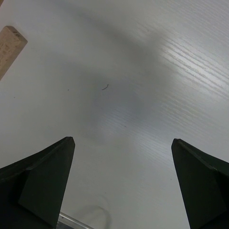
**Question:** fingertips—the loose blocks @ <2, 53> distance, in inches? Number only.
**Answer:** 7.6

